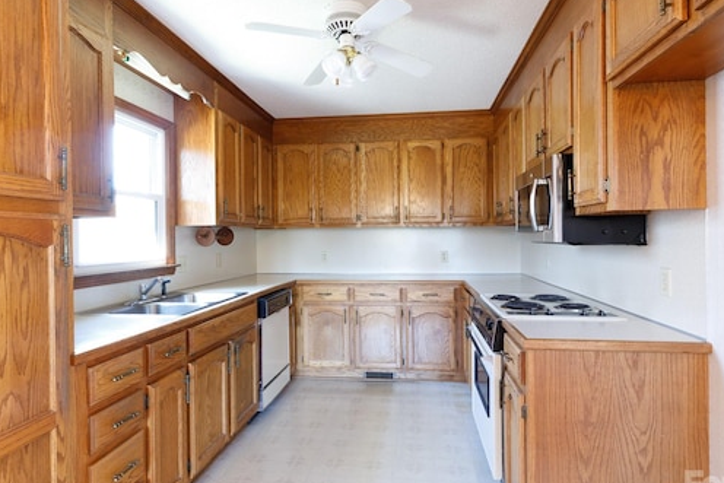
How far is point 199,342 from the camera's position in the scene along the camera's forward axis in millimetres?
2079

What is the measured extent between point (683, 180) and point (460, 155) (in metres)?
2.31

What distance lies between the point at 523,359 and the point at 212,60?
242 centimetres

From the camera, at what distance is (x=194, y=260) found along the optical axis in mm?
3063

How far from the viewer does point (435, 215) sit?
3.67 meters

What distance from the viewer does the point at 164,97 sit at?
271 centimetres

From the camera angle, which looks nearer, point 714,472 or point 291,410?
point 714,472

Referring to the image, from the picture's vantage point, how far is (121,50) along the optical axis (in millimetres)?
1891

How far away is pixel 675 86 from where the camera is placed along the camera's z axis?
1398 mm

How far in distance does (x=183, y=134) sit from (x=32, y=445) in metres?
2.18

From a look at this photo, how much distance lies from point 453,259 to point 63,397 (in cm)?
329

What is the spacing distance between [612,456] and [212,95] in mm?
2840

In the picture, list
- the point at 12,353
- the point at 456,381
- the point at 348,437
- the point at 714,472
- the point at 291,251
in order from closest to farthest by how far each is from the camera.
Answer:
the point at 12,353 → the point at 714,472 → the point at 348,437 → the point at 456,381 → the point at 291,251

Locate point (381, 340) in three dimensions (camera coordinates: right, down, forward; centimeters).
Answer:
(17, 87, 354)

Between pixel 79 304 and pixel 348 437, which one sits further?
pixel 348 437

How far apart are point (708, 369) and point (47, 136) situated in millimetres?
2194

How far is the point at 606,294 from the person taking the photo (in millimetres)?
2143

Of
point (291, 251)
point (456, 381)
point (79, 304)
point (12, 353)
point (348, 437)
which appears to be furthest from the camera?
point (291, 251)

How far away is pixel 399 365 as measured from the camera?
11.6ft

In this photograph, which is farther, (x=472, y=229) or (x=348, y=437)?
(x=472, y=229)

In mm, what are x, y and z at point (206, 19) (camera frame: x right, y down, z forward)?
(-771, -1100, 2041)

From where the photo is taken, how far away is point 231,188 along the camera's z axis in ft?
9.82

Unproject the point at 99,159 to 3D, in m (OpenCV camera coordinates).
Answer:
(-1.07, -0.33, 1.68)
